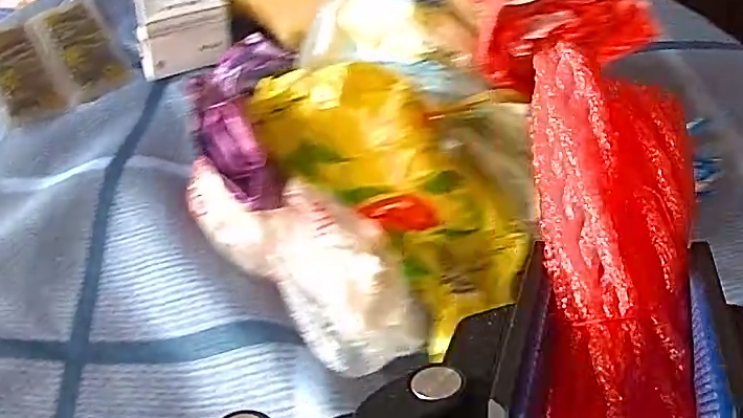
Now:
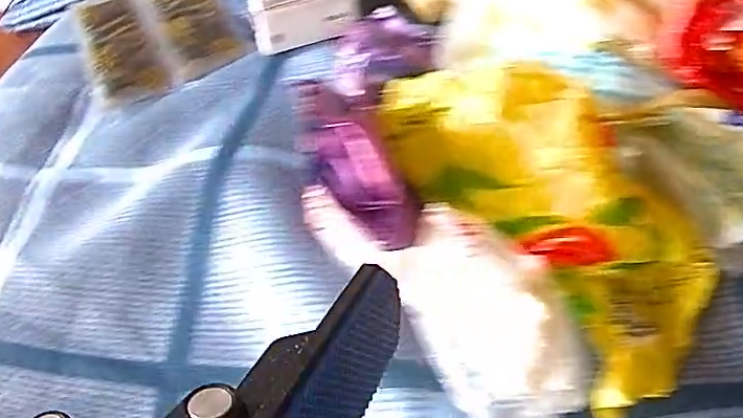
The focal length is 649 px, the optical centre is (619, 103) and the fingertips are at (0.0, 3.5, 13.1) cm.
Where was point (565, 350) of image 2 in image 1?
[398, 298]
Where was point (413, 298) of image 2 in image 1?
[277, 262]
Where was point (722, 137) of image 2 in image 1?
[527, 128]
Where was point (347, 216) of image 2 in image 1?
[224, 182]
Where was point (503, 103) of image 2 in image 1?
[345, 91]
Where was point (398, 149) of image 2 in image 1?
[264, 131]
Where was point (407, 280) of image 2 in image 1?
[271, 244]
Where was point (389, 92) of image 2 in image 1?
[258, 87]
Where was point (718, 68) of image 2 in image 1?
[523, 71]
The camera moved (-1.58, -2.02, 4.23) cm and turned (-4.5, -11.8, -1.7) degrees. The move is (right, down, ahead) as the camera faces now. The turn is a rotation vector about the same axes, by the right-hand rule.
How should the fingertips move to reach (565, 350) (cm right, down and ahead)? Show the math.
In image 1: (398, 298)
Lens distortion: large, but it has little effect on this depth
With the camera's turn undone = (398, 298) rotated by (4.5, 11.8, 1.7) degrees = (538, 232)
Disparity in y = 232 − 350 = -118 px
Pixels from centre = 232 − 103 = 129 px
Depth = (focal length × move down − pixels from centre × move ahead) ÷ disparity = (649 × (-2.02) − 129 × 4.23) ÷ (-118) = (-1310.98 − 545.67) ÷ (-118) = -1856.65 ÷ (-118) = 15.7 cm
Right of the camera ≈ -1.4 cm
Down from the camera ≈ 6.3 cm
From the fingertips = (right, down, depth) − fingertips = (-1.4, 6.3, 15.7) − (0.0, 3.5, 13.1) = (-1.4, 2.8, 2.6) cm
Between the fingers? no
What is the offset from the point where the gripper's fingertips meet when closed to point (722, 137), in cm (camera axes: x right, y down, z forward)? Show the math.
In image 1: (527, 128)
Lens distortion: small
With the camera's turn undone = (527, 128) rotated by (4.5, 11.8, 1.7) degrees = (661, 76)
Disparity in x = 661 − 722 = -61 px
Pixels from centre = 661 − 619 = 42 px
Depth = (focal length × move right − pixels from centre × move ahead) ÷ disparity = (649 × (-1.58) − 42 × 4.23) ÷ (-61) = (-1025.42 − 177.66) ÷ (-61) = -1203.08 ÷ (-61) = 19.7 cm
Right of the camera = (x − centre x) × depth ÷ focal length = (722 − 619) × 19.7 ÷ 649 = 3.1 cm
Down from the camera = (y − centre y) × depth ÷ focal length = (137 − 103) × 19.7 ÷ 649 = 1.0 cm
From the fingertips = (right, down, depth) − fingertips = (3.1, 1.0, 19.7) − (0.0, 3.5, 13.1) = (3.1, -2.5, 6.6) cm
Between the fingers? no
